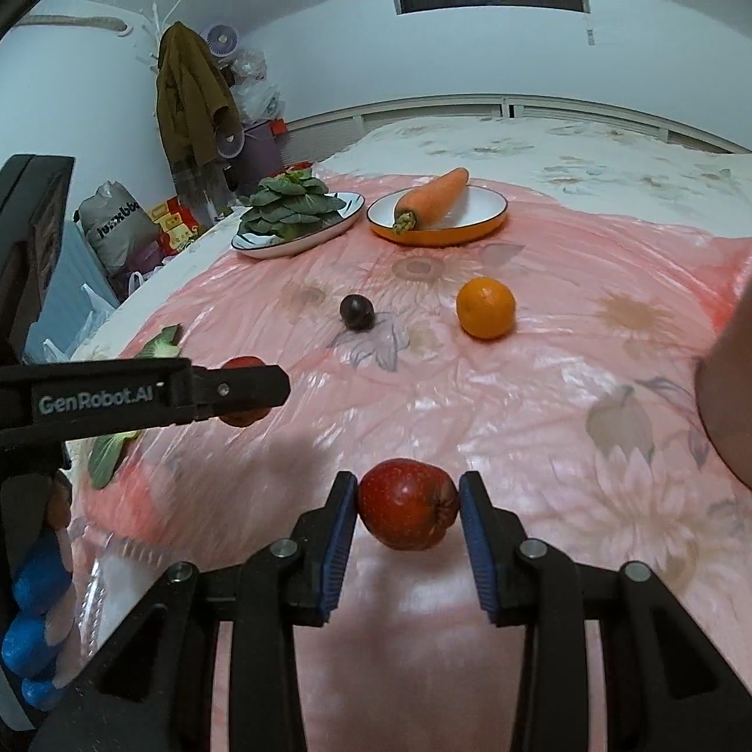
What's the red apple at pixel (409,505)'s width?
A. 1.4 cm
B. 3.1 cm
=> B
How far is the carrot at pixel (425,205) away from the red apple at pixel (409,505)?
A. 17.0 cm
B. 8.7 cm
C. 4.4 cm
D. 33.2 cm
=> D
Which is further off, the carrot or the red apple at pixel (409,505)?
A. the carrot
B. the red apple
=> A
